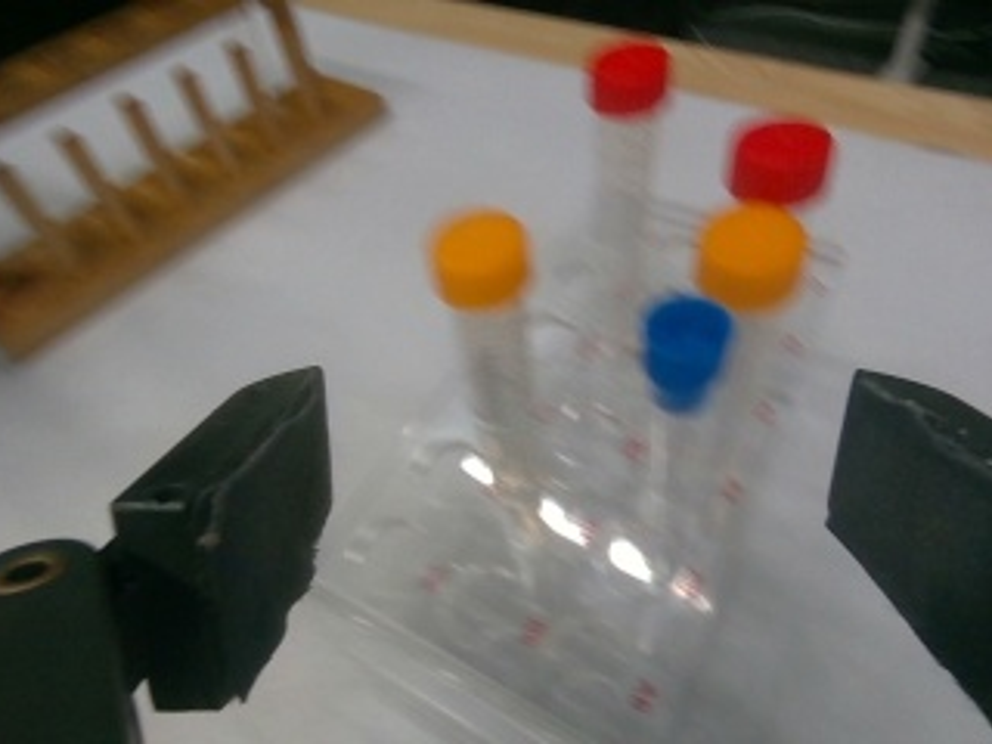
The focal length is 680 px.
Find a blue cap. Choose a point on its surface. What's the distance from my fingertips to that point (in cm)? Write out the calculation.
Where the fingertips would meet: pixel (566, 423), depth ≈ 11.2 cm
Blue cap: pixel (689, 333), depth ≈ 11.8 cm
Forward = object depth - fingertip depth = 11.8 - 11.2 = 0.6 cm
Right of the fingertips ≈ 2.2 cm
Down from the fingertips ≈ -1.5 cm
Total distance = sqrt(forward^2 + right^2 + down^2) = sqrt(0.6^2 + 2.2^2 + (-1.5)^2) = 2.7 cm
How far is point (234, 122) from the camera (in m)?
0.389
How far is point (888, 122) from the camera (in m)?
0.388
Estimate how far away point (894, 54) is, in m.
1.579
